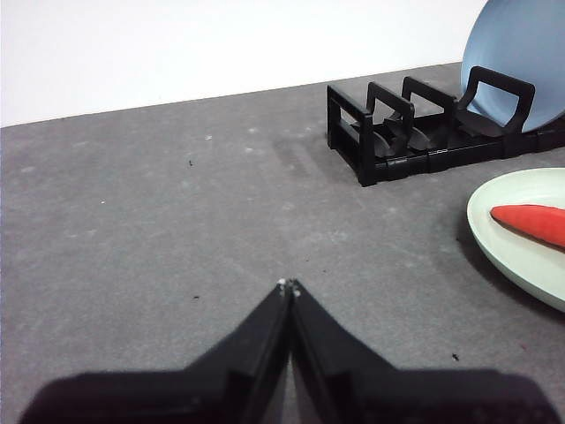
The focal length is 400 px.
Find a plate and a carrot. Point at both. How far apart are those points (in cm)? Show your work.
Plate: at (511, 238), depth ≈ 33.2 cm
Carrot: at (535, 222), depth ≈ 31.9 cm
Gap across the image ≈ 1.8 cm
Depth gap = 33.2 − 31.9 = 1.3 cm
Total distance = √(gap across the image² + depth gap²) = √(1.8² + 1.3²) = 2.2 cm
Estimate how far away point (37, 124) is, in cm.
67.4
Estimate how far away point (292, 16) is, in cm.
71.5
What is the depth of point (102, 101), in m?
0.70
